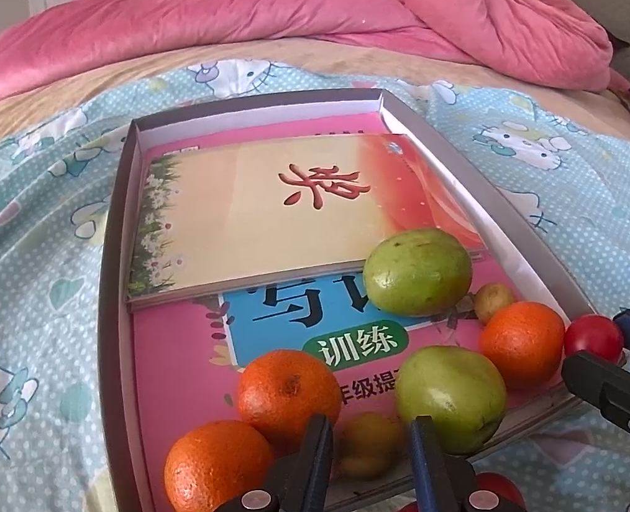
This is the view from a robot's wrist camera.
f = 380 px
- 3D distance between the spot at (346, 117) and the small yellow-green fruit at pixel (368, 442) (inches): 11.3
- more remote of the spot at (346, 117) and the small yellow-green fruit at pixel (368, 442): spot at (346, 117)
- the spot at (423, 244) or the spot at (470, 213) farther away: spot at (470, 213)
